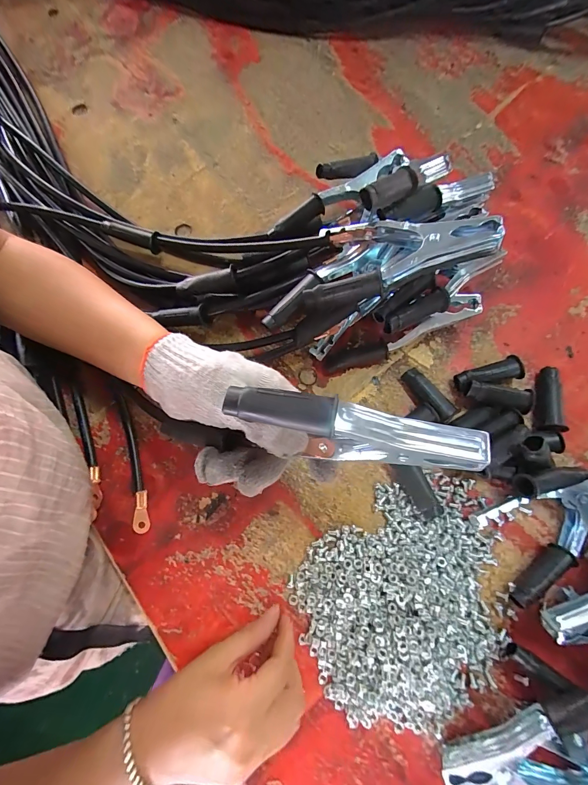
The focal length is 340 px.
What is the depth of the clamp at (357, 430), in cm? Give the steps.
Edge pixels: (222, 403), (490, 464)
Physical size ≈ 16.7 cm
Apparent size = √((490 - 222)² + (464 - 403)²) = 275 px
Distance from the camera = focal length · physical size / apparent size = 340 · 16.7 / 275 = 20.6 cm
